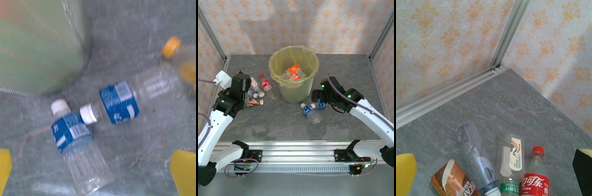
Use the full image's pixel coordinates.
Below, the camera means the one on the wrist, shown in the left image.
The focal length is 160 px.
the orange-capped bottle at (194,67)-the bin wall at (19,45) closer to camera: bin wall
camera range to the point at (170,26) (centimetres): 30.9
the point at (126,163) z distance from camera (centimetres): 28.3
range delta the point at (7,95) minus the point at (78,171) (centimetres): 10.7
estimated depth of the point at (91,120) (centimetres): 26.3
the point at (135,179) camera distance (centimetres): 27.7
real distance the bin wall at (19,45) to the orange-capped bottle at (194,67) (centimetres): 24.1
